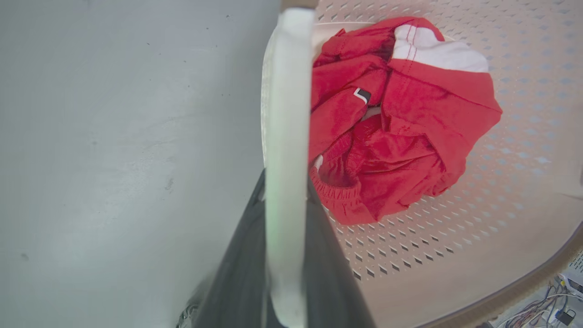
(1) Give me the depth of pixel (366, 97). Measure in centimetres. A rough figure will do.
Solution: 22 cm
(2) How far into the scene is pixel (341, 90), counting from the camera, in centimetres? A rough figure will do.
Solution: 23 cm
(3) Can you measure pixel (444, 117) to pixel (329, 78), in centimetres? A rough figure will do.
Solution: 12 cm
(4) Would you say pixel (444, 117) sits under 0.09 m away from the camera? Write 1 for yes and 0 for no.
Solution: 0
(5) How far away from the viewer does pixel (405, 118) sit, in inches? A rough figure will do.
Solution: 8 in
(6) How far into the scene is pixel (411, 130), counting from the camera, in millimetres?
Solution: 206 mm
